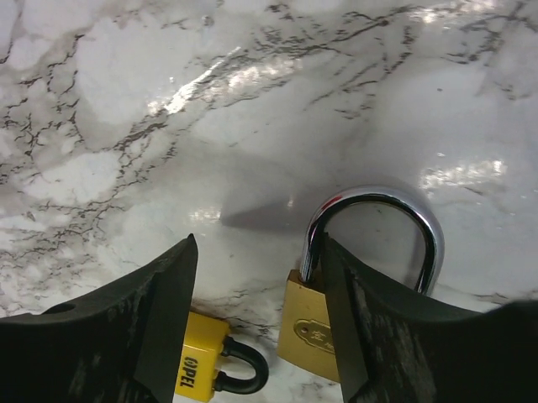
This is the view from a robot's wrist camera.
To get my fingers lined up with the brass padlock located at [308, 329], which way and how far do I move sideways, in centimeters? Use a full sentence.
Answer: The side-to-side move that centers the gripper on the brass padlock located at [308, 329] is 2.3 cm right.
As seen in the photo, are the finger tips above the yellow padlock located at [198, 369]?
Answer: Yes.
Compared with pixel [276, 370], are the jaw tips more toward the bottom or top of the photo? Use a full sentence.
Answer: The jaw tips are nearer the top of the photo than pixel [276, 370].
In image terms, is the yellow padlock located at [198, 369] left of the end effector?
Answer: yes
